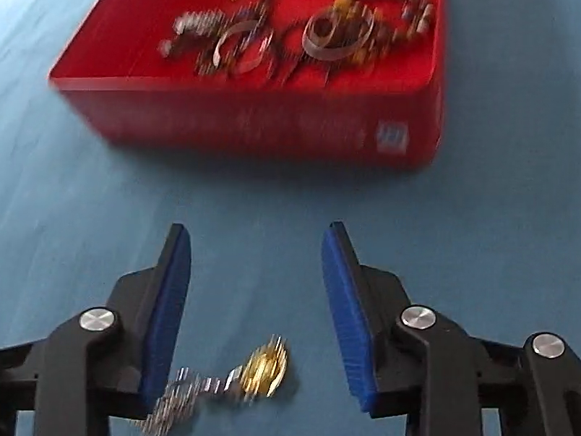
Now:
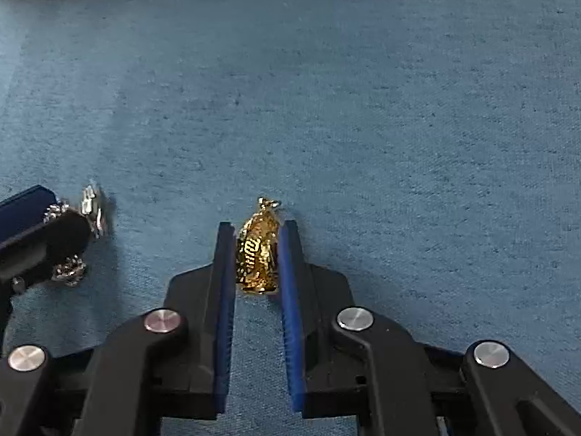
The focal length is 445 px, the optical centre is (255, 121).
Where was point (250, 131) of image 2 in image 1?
hidden
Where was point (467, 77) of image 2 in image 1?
[511, 311]
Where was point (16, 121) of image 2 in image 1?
hidden
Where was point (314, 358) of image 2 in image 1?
on the gripper
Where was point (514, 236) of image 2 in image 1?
hidden
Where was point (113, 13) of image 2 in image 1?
[246, 214]
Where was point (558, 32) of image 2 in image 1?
[578, 278]
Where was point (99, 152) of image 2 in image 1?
[232, 331]
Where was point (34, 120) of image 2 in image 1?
hidden
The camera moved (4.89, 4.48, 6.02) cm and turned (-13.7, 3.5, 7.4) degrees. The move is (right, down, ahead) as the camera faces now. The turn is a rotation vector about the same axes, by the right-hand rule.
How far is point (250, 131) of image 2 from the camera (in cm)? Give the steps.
Match in image 1: hidden, so can't triangulate
Depth ~ 15.3 cm
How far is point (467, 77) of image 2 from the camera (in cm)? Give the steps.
Match in image 1: (511, 311)
Lens distortion: too large to triangulate
Depth ~ 13.2 cm
